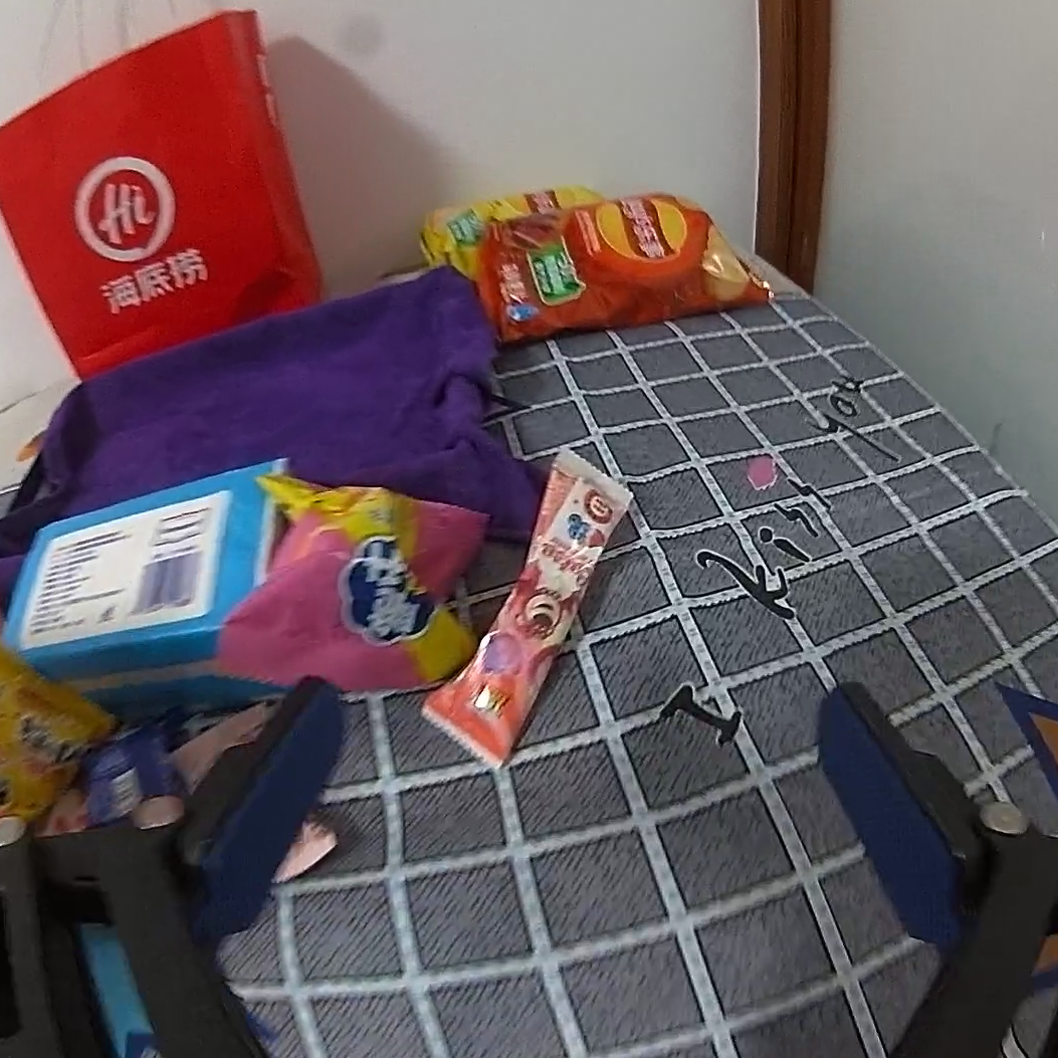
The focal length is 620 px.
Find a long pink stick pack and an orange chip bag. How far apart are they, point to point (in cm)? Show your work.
Long pink stick pack: at (531, 608), depth ≈ 22.7 cm
Orange chip bag: at (620, 252), depth ≈ 39.5 cm
Offset in the image plane ≈ 21.7 cm
Depth offset = 39.5 - 22.7 = 16.8 cm
Total distance = √(offset in the image plane² + depth offset²) = √(21.7² + 16.8²) = 27.4 cm
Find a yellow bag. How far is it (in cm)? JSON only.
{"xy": [461, 231], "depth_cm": 43.9}
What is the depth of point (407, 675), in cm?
20.6
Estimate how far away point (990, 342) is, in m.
0.405
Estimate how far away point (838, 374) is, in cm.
36.7
